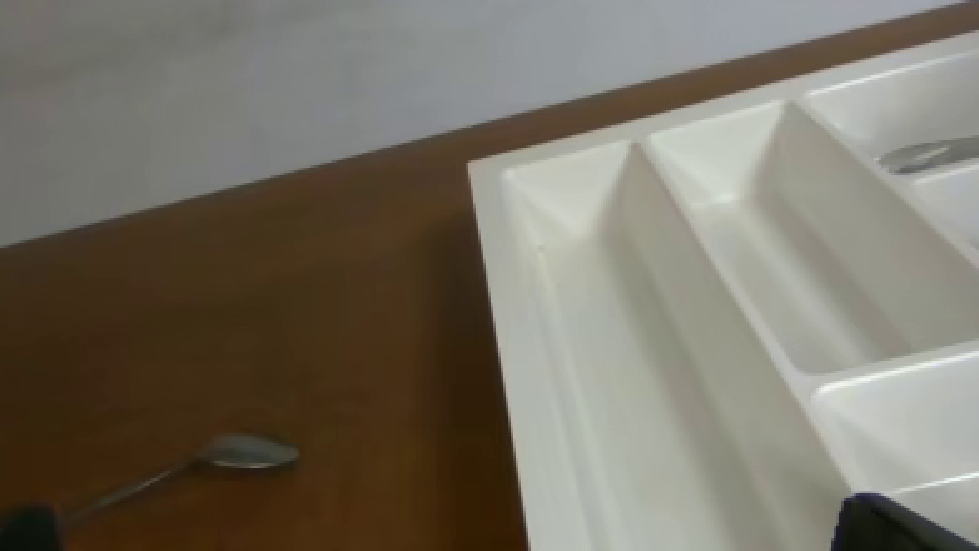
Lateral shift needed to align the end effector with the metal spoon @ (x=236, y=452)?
Left 9.6cm
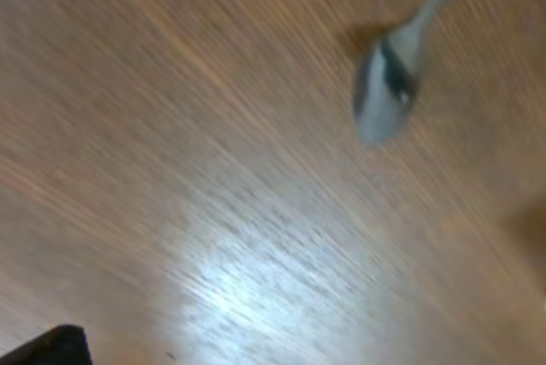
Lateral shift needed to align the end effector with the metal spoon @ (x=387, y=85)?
Right 1.8cm
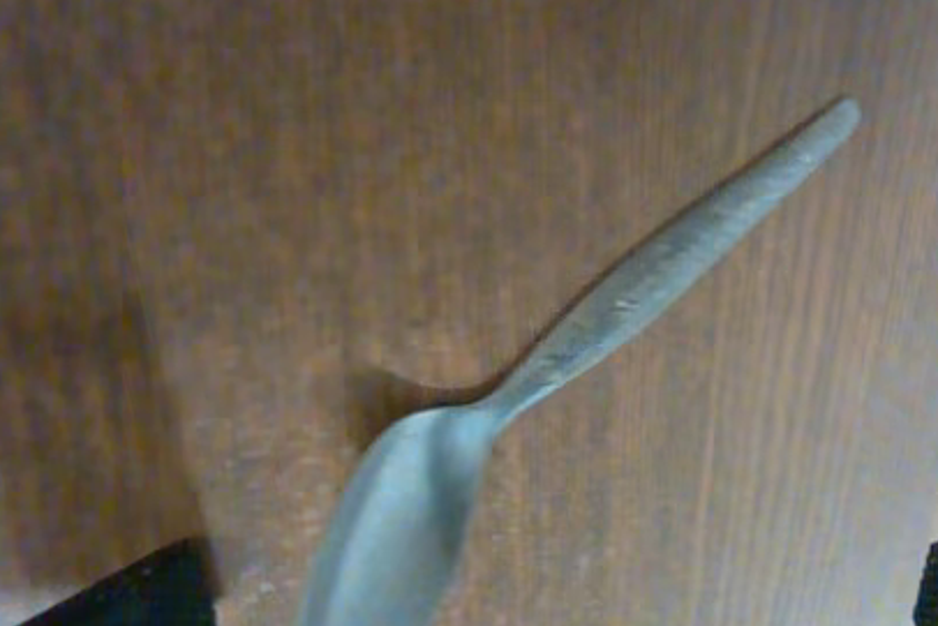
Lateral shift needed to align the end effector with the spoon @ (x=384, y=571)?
Left 2.6cm
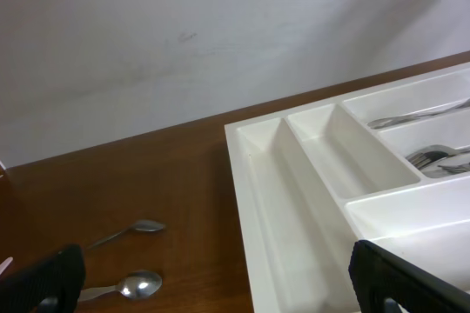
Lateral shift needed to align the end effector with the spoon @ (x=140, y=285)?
Left 7.9cm
